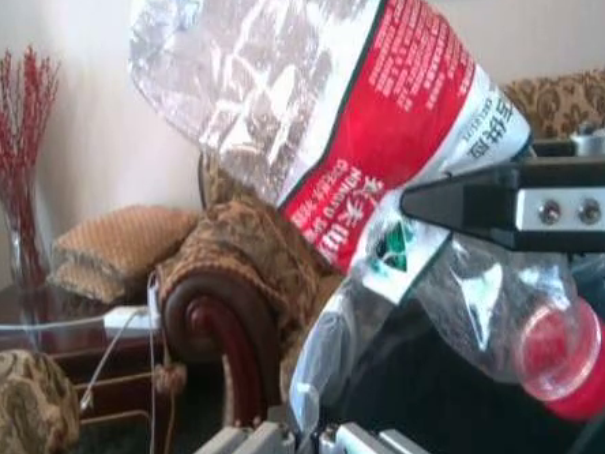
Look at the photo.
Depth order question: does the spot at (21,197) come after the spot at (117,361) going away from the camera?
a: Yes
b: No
a
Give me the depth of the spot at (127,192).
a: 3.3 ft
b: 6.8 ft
b
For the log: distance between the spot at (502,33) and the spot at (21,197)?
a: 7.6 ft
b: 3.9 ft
a
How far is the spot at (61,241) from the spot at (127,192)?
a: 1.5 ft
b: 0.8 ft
a
